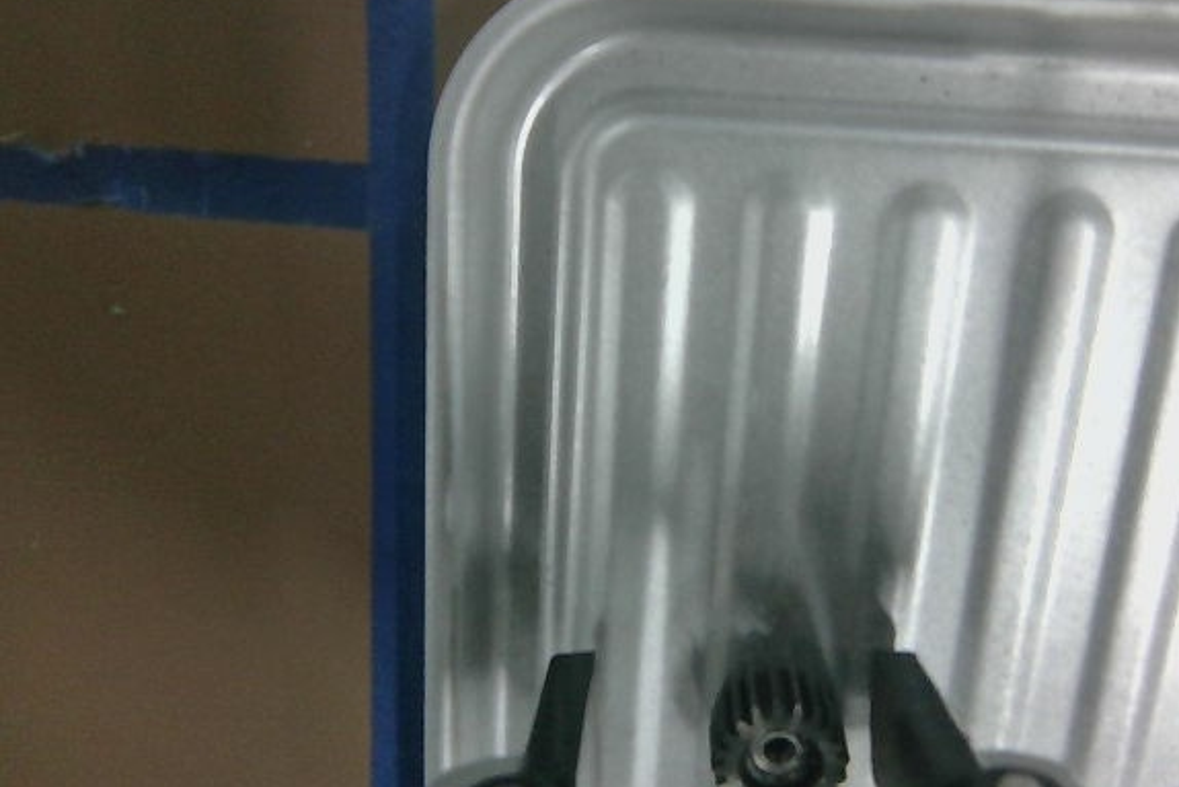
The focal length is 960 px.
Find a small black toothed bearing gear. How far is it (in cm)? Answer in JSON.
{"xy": [777, 724], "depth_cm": 14.6}
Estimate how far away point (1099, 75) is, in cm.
13.2
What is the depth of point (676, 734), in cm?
16.1
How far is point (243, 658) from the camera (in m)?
0.168
